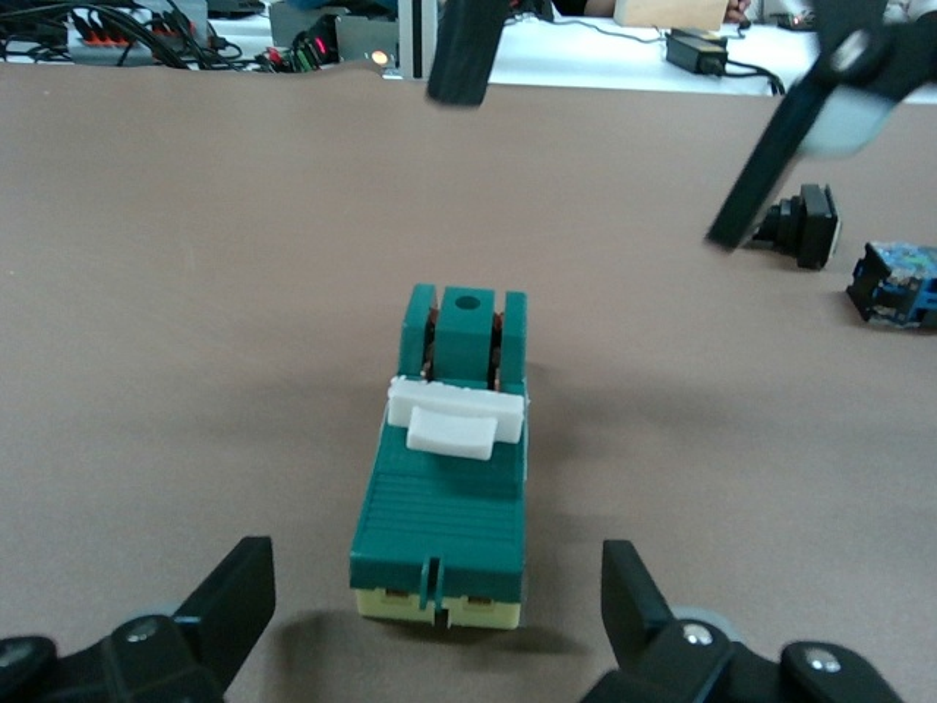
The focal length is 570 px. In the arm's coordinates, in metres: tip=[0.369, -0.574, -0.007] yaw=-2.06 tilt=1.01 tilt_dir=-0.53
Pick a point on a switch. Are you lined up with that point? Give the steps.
Switch: pixel (444, 492)
Where the gripper would land if lowered straight down: (437, 572)
Offset right in the picture ≈ 0.002 m
Offset up in the picture ≈ 0.007 m
Picture right, in the arm's axes = (cos(yaw), sin(yaw)) = (cos(-2.06), sin(-2.06)) = (-0.470, -0.883)
Picture up, in the arm's axes = (-sin(yaw), cos(yaw)) = (0.883, -0.470)
Move = offset right · picture right + offset up · picture up = 0.002 · (-0.470, -0.883) + 0.007 · (0.883, -0.470) = (0.005, -0.005) m
New position = tip + move = (0.369, -0.574) + (0.005, -0.005) = (0.374, -0.579) m
Distance to move = √(0.005² + (-0.005)²) = 0.007 m
Lined up (within 0.02 m)? 0.007 < 0.02, so yes
